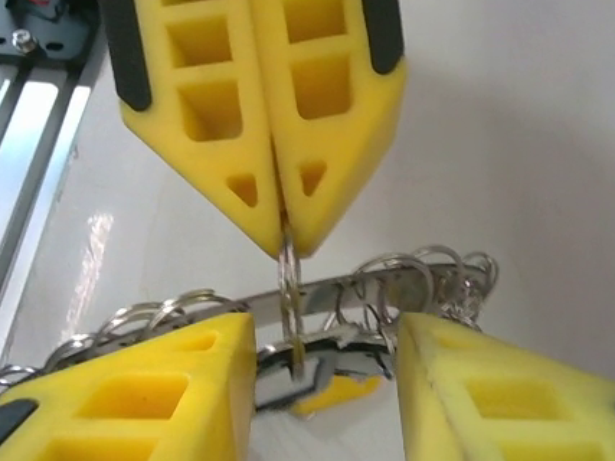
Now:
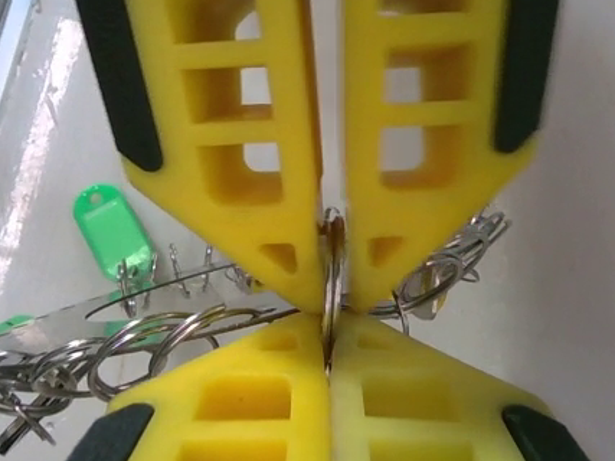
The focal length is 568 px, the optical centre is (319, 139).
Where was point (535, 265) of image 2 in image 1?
[556, 338]
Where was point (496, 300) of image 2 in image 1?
hidden
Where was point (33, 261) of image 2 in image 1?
hidden
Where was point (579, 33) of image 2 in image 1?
[552, 123]
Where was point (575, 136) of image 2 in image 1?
[569, 211]
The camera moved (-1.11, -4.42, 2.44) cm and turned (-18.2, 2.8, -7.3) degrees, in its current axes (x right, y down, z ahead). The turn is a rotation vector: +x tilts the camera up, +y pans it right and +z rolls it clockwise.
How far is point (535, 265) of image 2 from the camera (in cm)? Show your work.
In image 1: (556, 338)
Lens distortion: small
With the camera's turn undone = (556, 338) rotated by (18.2, -2.8, 7.3) degrees = (496, 173)
Parallax in y = 173 - 265 = -92 px
Pixels from centre = 173 - 139 = 34 px
Depth = (focal length * move down - pixels from centre * move ahead) / parallax = (568 * (-4.42) - 34 * 2.44) / (-92) = (-2510.56 - 82.96) / (-92) = -2593.52 / (-92) = 28.2 cm
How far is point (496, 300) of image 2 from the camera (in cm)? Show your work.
In image 1: hidden, so can't triangulate
Depth ~ 27.6 cm
